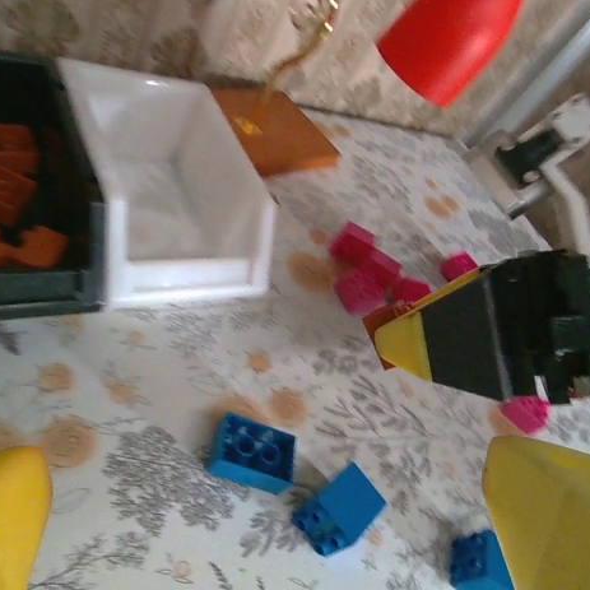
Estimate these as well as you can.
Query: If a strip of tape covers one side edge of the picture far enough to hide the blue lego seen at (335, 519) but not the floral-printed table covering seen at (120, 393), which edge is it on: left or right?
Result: right
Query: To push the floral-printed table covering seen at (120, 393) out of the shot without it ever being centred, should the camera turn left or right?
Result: right
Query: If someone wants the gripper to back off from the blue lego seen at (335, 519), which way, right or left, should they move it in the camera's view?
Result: left
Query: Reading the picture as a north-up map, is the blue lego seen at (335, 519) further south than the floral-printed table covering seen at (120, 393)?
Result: yes
